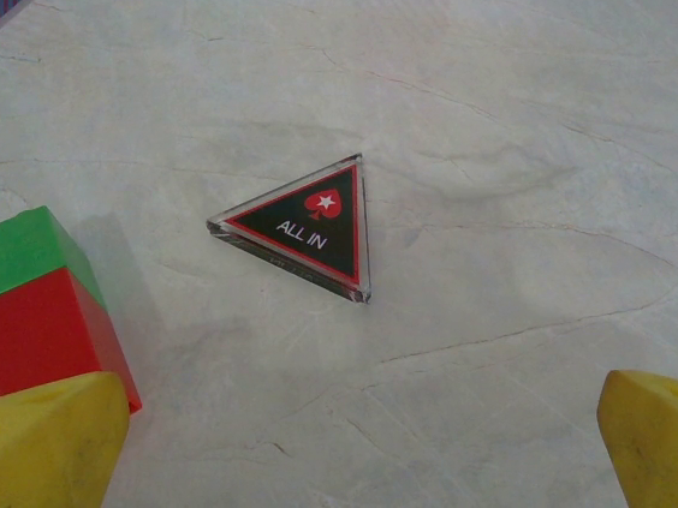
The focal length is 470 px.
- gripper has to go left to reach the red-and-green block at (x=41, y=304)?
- yep
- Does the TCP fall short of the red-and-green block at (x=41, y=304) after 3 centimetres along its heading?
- yep
